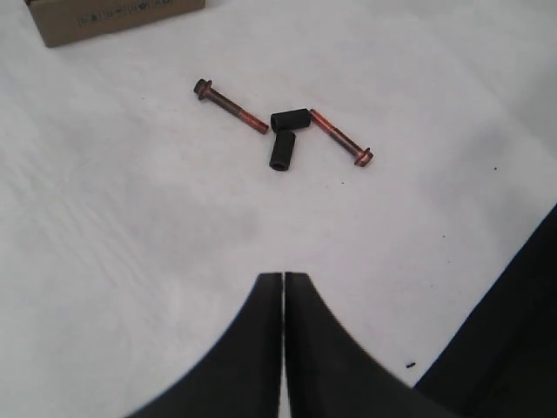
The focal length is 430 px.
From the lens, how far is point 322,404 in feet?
0.200

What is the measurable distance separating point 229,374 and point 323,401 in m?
0.017

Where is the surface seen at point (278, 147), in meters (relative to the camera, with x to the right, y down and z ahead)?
(-0.001, -0.037, 0.374)

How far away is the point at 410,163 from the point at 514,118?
5.53 inches

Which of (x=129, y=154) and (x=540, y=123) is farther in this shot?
(x=540, y=123)

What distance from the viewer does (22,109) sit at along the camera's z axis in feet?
1.142

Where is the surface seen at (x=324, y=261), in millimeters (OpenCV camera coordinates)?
(38, 60, 362)

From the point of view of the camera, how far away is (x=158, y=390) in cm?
30.5

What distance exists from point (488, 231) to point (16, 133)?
0.417 metres

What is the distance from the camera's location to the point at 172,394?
64 mm

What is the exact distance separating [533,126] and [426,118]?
0.410ft

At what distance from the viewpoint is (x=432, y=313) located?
1.210 feet

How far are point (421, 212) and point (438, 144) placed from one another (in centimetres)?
7.6

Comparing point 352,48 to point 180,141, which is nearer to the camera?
point 180,141

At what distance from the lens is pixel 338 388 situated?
0.066 meters

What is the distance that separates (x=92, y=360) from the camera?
0.302m

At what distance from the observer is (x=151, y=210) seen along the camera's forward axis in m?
0.345

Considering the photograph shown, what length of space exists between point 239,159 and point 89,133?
4.89 inches

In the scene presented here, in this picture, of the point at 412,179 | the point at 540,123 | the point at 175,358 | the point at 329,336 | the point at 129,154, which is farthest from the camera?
the point at 540,123

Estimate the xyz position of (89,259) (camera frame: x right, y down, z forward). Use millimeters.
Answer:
(-142, 51, 323)

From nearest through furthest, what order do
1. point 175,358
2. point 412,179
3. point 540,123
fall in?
point 175,358, point 412,179, point 540,123

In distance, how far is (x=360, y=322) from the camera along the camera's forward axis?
353 millimetres

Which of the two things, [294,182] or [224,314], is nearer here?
[224,314]
